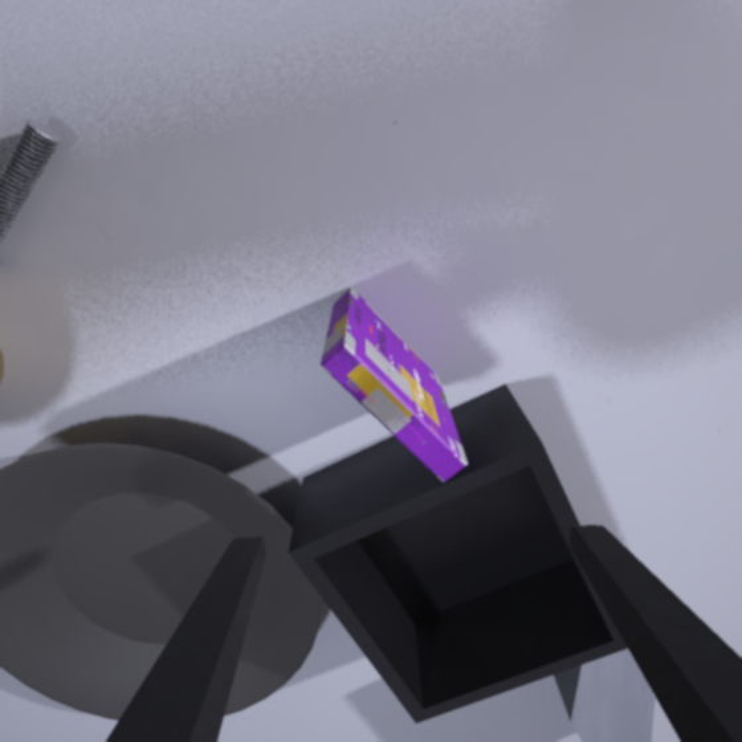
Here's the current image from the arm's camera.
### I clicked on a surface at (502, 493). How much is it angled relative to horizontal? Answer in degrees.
0

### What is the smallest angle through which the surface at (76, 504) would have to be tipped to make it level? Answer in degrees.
21

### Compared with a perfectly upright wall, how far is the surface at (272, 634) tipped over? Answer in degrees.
60

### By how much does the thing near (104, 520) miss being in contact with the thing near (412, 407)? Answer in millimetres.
84

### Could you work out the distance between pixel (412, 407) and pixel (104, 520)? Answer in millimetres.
192

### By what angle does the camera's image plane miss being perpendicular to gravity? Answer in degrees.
22

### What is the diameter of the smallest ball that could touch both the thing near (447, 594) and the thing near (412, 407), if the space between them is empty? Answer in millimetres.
15

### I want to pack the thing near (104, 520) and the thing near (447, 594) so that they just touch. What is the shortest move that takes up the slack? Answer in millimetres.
8

